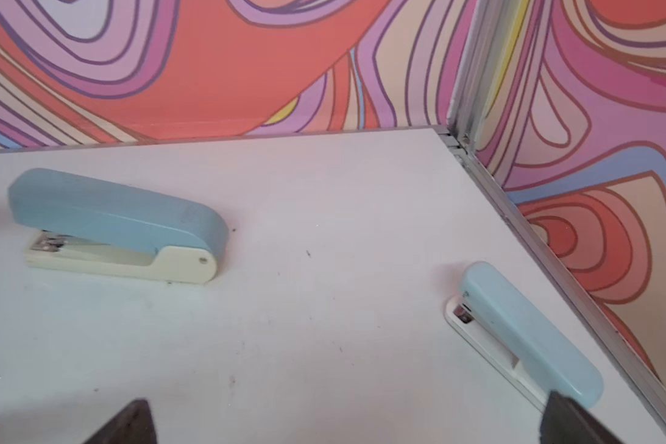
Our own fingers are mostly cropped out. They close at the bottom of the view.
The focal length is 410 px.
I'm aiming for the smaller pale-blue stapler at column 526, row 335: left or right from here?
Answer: Right.
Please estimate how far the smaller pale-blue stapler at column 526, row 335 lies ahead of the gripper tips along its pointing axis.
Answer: Around 136 mm.
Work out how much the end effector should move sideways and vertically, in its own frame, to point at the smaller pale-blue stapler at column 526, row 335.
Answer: 110 mm right, 111 mm down.
